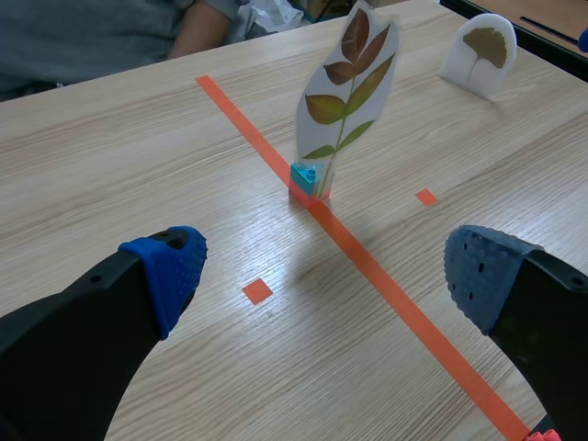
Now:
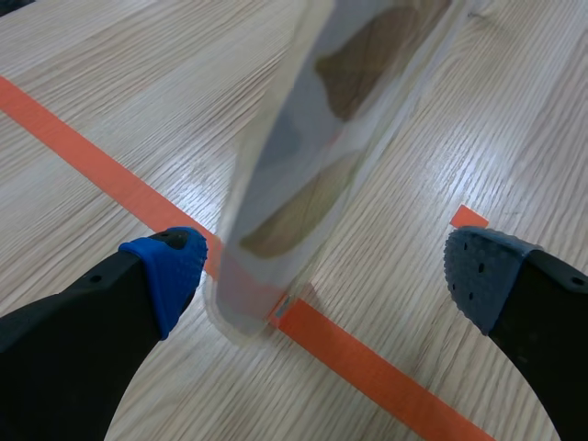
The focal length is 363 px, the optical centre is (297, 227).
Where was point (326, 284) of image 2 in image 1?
[336, 200]
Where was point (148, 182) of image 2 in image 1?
[264, 136]
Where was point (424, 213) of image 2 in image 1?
[402, 187]
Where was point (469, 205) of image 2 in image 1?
[430, 190]
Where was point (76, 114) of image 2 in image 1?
[238, 99]
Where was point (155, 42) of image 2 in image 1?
[287, 75]
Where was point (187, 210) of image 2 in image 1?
[279, 153]
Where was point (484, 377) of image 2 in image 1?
[401, 259]
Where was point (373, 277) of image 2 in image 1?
[361, 205]
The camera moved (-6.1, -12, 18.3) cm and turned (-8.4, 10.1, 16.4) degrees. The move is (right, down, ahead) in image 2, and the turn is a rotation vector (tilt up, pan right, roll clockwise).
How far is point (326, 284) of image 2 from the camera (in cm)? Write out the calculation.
Same point in image 1: (336, 200)
Lens distortion: small
Corrected for the turn = (336, 200) rotated by (8.4, -10.1, -16.4) degrees = (256, 145)
Shift in y = 145 - 284 = -139 px
Pixels from centre = 145 - 227 = -82 px
Depth = (focal length * move down - pixels from centre * move ahead) / shift = (363 * (-12) - (-82) * 18.3) / (-139) = (-4356 - (-1500.6)) / (-139) = -2855.4 / (-139) = 20.5 cm
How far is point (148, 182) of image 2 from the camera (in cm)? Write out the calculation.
Same point in image 1: (264, 136)
Lens distortion: small
Corrected for the turn = (264, 136) rotated by (8.4, -10.1, -16.4) degrees = (160, 97)
Shift in y = 97 - 182 = -85 px
Pixels from centre = 97 - 227 = -130 px
Depth = (focal length * move down - pixels from centre * move ahead) / shift = (363 * (-12) - (-130) * 18.3) / (-85) = (-4356 - (-2379)) / (-85) = -1977 / (-85) = 23.3 cm
